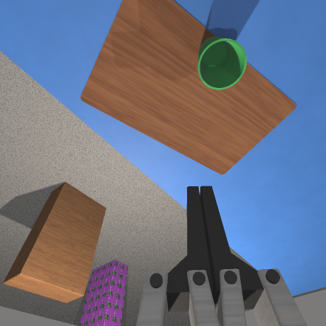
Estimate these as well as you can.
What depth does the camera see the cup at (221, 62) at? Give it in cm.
38.5 centimeters
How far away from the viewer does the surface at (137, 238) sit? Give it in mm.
2456 millimeters
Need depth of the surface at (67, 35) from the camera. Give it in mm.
370 millimeters
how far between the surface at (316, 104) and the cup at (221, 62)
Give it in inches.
9.0 inches
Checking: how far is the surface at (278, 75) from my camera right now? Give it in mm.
402 millimeters
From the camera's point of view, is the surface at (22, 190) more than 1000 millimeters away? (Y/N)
Y
